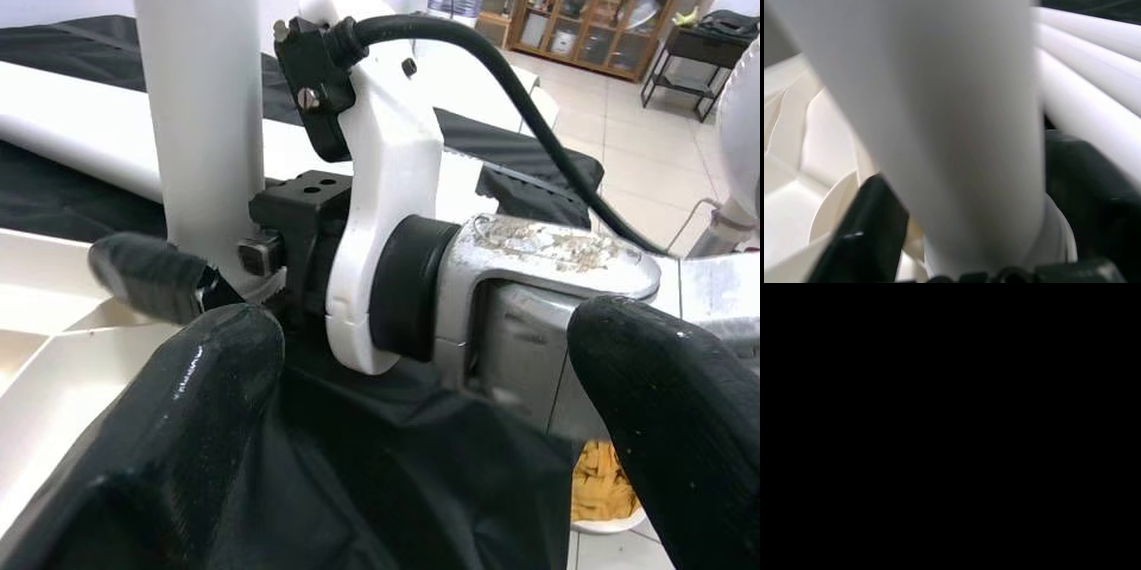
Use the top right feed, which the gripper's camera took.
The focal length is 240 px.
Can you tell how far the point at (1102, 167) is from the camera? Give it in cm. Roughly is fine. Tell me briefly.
The camera sees the point at (1102, 167) at a depth of 6 centimetres.
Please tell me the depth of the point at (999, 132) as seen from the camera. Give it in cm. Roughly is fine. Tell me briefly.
The estimated depth of the point at (999, 132) from the camera is 5 centimetres.
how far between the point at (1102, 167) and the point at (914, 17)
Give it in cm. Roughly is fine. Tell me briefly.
The 3D distance between the point at (1102, 167) and the point at (914, 17) comes to 6 centimetres.
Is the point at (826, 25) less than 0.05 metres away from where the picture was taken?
Yes
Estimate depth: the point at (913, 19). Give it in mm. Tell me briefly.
The camera is separated from the point at (913, 19) by 34 millimetres.
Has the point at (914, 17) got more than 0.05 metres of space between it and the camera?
No
